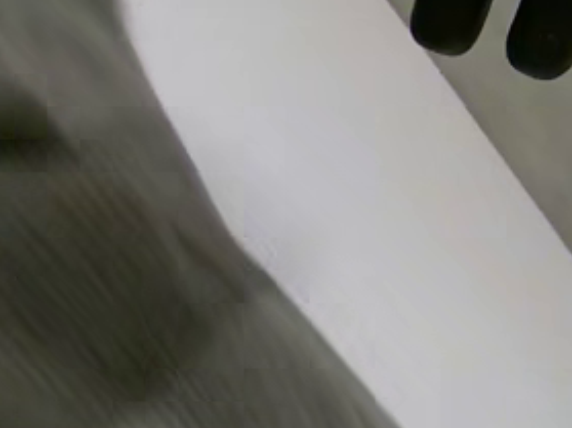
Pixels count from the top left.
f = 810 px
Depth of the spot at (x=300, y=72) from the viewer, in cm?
44.7 cm
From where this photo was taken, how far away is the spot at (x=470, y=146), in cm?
58.6 cm
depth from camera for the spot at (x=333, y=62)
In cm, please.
48.8 cm
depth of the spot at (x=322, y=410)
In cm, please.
29.7 cm
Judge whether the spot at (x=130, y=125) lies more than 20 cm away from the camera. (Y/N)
Y
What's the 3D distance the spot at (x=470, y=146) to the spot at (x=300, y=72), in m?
0.189 m
